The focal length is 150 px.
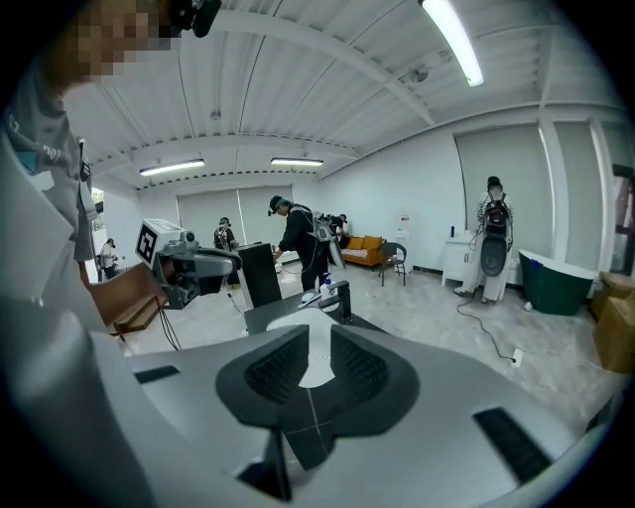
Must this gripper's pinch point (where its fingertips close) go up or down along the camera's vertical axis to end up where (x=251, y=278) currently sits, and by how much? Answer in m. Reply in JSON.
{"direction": "down", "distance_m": 0.199}

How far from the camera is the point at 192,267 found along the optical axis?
0.193m

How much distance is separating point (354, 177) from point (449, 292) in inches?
129.27

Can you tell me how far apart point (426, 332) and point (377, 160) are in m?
3.357

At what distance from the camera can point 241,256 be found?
1.341 meters

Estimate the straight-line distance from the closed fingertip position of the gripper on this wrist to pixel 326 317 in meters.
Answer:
0.641

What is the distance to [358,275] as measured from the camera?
117.76 inches

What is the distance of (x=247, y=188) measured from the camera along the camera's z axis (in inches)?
155.79

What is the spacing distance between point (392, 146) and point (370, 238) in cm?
208.5

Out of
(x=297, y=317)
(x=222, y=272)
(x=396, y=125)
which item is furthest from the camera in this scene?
(x=396, y=125)

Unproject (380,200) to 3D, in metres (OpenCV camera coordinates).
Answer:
(1.431, -1.178, 3.121)

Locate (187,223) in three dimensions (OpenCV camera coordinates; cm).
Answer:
(-351.6, -79.8, 326.7)

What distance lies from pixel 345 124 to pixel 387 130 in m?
0.882

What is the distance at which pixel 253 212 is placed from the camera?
4.152m

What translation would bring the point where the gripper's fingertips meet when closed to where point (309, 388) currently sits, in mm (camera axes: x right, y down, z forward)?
(-15, 333, 234)

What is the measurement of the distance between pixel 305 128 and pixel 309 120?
0.225 m

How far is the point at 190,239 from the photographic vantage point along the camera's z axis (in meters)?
0.240

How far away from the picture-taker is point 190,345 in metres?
1.374

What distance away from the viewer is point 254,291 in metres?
1.439

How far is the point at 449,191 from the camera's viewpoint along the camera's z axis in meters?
1.906

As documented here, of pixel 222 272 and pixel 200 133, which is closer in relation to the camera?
pixel 222 272

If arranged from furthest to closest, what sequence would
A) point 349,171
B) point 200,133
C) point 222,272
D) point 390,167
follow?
point 349,171
point 390,167
point 200,133
point 222,272

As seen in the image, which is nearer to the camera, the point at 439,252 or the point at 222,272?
the point at 222,272

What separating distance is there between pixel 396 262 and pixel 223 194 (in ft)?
14.879

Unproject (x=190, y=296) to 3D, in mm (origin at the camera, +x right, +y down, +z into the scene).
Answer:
(-245, 83, 232)

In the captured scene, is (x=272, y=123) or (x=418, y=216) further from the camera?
(x=418, y=216)

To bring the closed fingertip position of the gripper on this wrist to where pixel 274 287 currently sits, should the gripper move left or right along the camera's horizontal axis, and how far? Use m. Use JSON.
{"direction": "left", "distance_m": 0.459}
